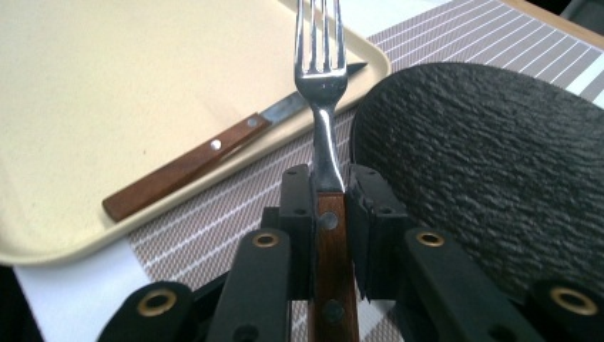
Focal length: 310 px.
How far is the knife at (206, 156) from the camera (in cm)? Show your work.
Physical span ≈ 1.5 cm
Edges: (200, 145), (213, 169)
Span in the image = √((213 - 200)² + (169 - 145)²) = 27 px
Depth = focal length × physical span / span in the image = 310 × 1.5 / 27 = 17.2 cm
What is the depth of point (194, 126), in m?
0.195
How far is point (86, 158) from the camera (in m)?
0.172
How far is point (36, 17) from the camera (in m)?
0.241
